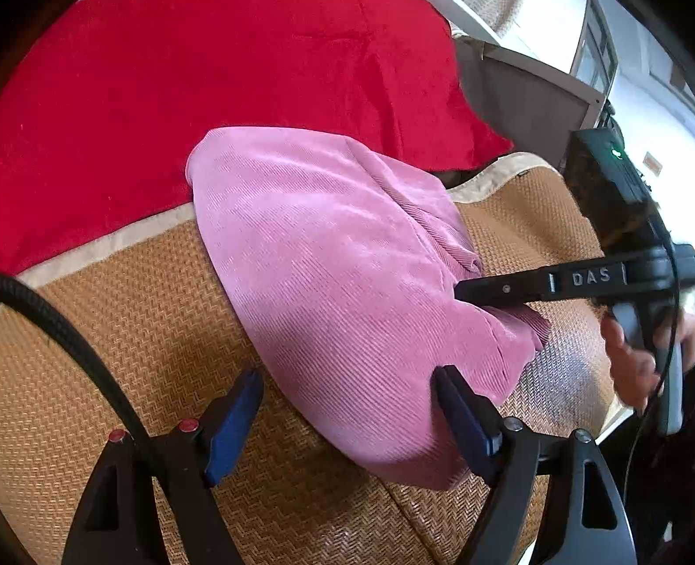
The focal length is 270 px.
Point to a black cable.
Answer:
(62,331)

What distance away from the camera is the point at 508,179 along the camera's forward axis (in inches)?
20.84

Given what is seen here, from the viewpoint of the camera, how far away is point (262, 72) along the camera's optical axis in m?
0.321

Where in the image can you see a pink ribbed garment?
(339, 269)

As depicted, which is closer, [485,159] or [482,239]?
[482,239]

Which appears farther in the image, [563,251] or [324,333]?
[563,251]

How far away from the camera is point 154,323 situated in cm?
18.6

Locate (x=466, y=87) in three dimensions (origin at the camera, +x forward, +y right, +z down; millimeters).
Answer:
(651, 391, -649)

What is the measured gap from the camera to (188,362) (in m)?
0.170

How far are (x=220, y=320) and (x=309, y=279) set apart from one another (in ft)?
0.336

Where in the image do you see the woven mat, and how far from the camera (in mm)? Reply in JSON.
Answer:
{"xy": [128, 304], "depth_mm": 191}

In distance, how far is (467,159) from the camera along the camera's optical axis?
1.909 ft

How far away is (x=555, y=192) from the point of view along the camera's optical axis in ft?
1.506

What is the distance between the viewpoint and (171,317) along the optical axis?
19.3cm

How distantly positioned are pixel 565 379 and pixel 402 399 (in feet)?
0.852

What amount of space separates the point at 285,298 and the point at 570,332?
14.56 inches

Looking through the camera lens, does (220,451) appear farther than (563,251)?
No

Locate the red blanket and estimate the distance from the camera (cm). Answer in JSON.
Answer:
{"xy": [216, 84], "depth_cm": 29.1}

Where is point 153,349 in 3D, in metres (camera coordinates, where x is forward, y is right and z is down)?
(0.170, -0.156, 0.052)

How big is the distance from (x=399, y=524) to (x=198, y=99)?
1.732 feet

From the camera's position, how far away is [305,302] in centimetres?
14.2
